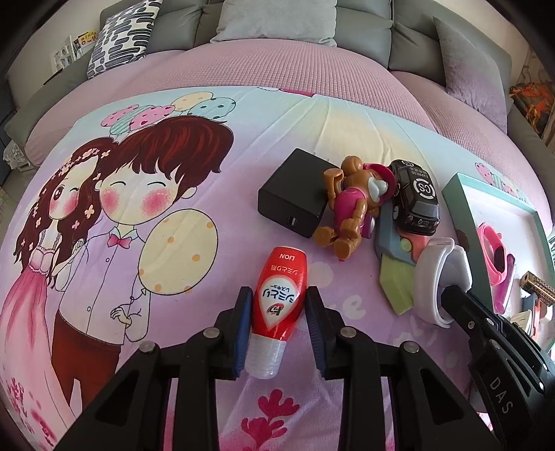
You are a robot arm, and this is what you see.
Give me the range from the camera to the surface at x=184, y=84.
~28.2 centimetres
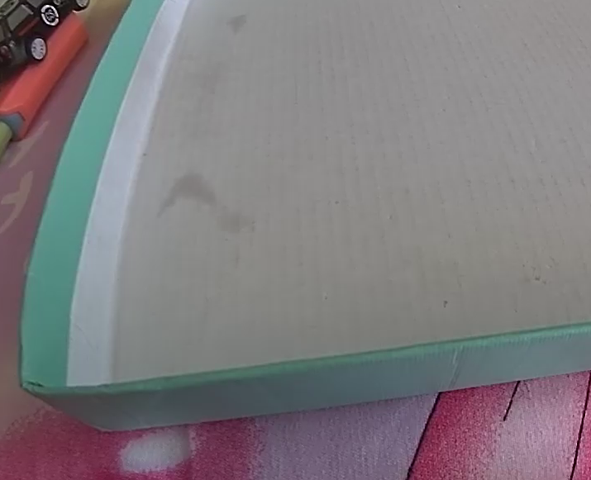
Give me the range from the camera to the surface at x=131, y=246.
~14.2 centimetres
